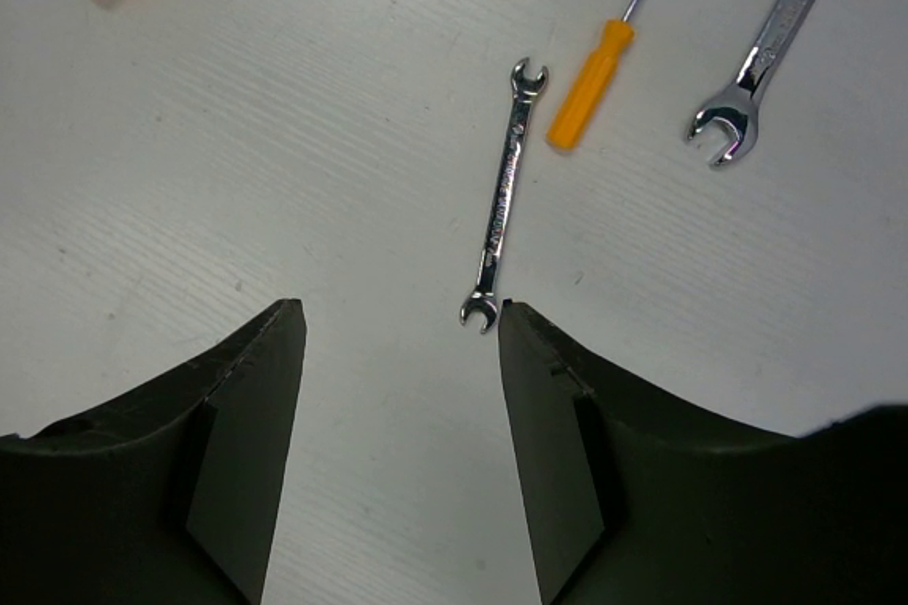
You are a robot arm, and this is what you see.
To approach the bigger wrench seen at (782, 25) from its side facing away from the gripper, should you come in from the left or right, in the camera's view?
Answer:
Right
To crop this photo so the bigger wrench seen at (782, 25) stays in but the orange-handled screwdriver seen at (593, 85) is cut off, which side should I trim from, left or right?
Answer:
Left
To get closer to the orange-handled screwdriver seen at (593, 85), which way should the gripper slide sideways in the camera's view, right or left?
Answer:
Right
